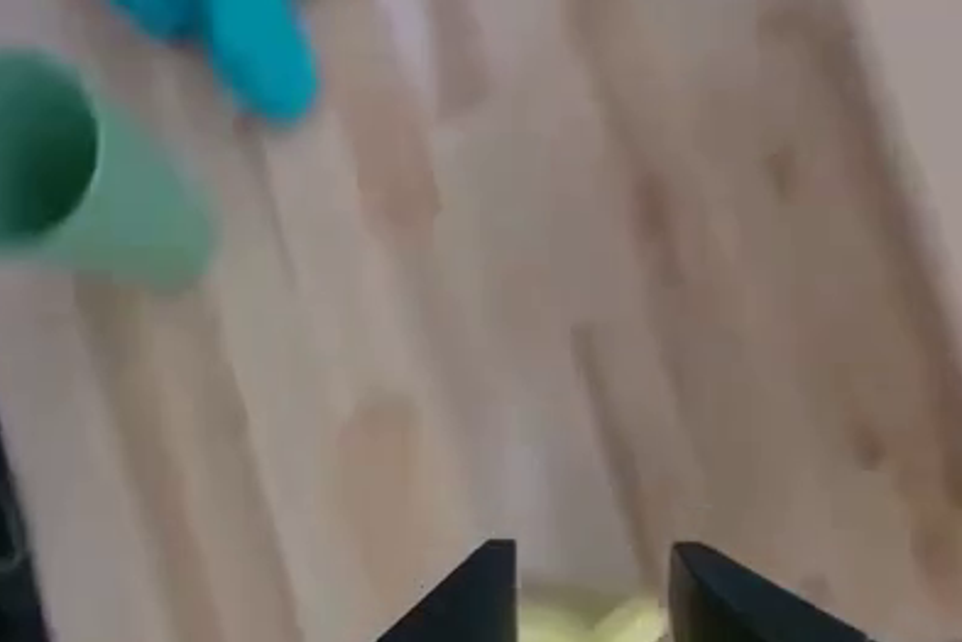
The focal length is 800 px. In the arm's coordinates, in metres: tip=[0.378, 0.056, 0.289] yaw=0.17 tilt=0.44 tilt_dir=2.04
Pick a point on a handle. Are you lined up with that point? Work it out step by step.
Handle: at (630, 628)
Going straight down, the gripper lands at: (642, 513)
Gap right in the image ≈ -0.005 m
Gap up in the image ≈ -0.054 m
Image right, in the arm's axes = (cos(yaw), sin(yaw)) = (cos(0.17), sin(0.17)) = (0.986, 0.169)
Image up, in the arm's axes = (-sin(yaw), cos(yaw)) = (-0.169, 0.986)
Move = gap right × image right + gap up × image up = -0.005 × (0.986, 0.169) + (-0.054) × (-0.169, 0.986) = (0.004, -0.054) m
New position = tip + move = (0.378, 0.056) + (0.004, -0.054) = (0.382, 0.002) m
Distance to move = √(0.004² + (-0.054)²) = 0.054 m
Lined up (within 0.02 m)? 0.054 ≥ 0.02, so no
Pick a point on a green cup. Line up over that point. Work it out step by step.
Green cup: at (42, 182)
Going straight down, the gripper lands at: (642, 513)
Gap right in the image ≈ -0.277 m
Gap up in the image ≈ 0.155 m
Image right, in the arm's axes = (cos(yaw), sin(yaw)) = (cos(0.17), sin(0.17)) = (0.986, 0.169)
Image up, in the arm's axes = (-sin(yaw), cos(yaw)) = (-0.169, 0.986)
Move = gap right × image right + gap up × image up = -0.277 × (0.986, 0.169) + 0.155 × (-0.169, 0.986) = (-0.299, 0.106) m
New position = tip + move = (0.378, 0.056) + (-0.299, 0.106) = (0.079, 0.162) m
Distance to move = √((-0.299)² + 0.106²) = 0.317 m
Already lined up (within 0.02 m)? 0.317 ≥ 0.02, so no
